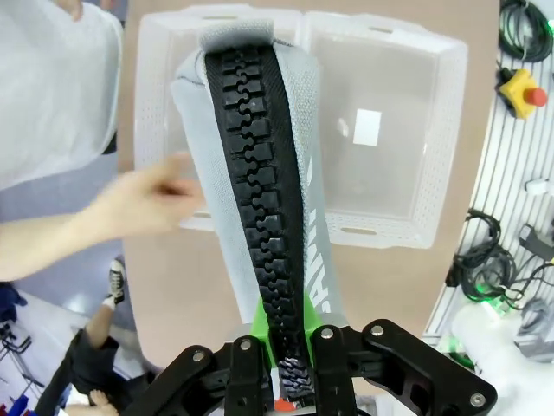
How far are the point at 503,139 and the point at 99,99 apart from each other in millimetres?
785

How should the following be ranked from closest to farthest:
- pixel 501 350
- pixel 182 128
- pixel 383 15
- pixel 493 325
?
pixel 383 15 < pixel 182 128 < pixel 501 350 < pixel 493 325

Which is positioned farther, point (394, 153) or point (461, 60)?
point (394, 153)

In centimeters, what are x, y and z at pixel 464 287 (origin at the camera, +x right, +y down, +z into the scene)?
(42.5, 16.9, 61.5)

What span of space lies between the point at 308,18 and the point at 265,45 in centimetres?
28.0

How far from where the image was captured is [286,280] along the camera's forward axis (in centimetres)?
11.2

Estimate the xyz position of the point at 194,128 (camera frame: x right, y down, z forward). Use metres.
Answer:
(-0.040, -0.041, 0.146)

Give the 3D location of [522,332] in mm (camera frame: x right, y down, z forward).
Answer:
(731, 356, 682)

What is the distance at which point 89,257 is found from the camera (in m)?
1.634

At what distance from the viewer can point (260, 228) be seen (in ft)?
0.351

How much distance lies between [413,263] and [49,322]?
2665 mm

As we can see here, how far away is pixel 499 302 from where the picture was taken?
592 mm

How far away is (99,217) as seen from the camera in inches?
11.45

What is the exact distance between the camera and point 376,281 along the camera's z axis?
0.519 m

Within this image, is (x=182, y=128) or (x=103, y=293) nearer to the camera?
(x=182, y=128)

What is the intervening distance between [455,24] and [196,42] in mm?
390

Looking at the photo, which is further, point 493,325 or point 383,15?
point 493,325

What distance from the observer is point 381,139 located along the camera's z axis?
43.4cm

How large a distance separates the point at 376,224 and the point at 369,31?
274 millimetres

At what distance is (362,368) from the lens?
0.349 ft

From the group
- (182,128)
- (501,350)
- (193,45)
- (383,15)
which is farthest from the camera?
(501,350)

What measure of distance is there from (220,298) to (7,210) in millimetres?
2105

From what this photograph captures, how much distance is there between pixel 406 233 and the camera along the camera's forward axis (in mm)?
432
